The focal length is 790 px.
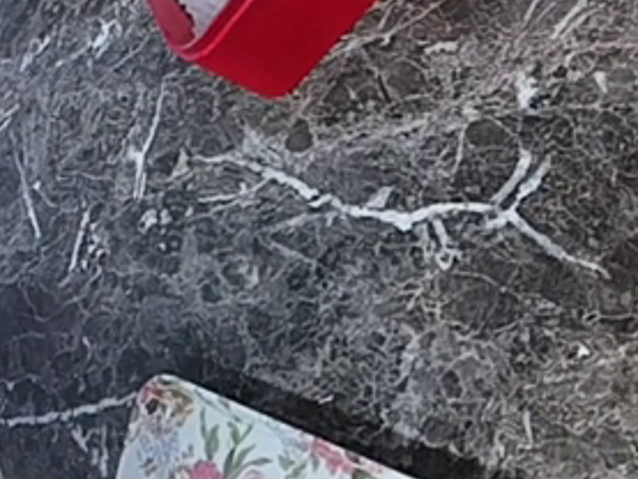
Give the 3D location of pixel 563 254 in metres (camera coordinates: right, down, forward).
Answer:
(0.084, 0.005, 0.264)

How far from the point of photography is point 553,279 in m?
0.265

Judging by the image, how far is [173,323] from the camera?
0.393 meters

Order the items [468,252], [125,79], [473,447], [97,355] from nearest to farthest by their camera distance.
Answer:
[473,447] → [468,252] → [97,355] → [125,79]

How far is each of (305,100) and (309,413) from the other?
0.144 m

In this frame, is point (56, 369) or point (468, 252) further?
point (56, 369)

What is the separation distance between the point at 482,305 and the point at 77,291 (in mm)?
271

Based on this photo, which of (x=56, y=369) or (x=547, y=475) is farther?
(x=56, y=369)

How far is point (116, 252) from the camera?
17.32 inches

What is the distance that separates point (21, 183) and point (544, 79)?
393 millimetres

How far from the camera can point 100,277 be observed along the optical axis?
1.461ft

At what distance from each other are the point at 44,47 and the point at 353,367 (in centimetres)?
39.6

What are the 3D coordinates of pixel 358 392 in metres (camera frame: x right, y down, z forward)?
(0.016, 0.060, 0.309)

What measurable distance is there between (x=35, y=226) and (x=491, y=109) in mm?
340

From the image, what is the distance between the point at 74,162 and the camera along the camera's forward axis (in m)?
0.497

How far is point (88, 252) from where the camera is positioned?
1.512 ft

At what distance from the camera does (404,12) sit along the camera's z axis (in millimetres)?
337

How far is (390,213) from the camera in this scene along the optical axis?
1.046 feet

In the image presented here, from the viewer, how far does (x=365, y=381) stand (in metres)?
0.307

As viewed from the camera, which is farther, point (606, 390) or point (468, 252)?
point (468, 252)

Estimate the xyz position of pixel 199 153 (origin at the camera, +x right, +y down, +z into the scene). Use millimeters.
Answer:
(-62, -45, 409)

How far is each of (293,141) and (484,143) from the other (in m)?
0.102

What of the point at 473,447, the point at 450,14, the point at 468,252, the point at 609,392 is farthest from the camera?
the point at 450,14
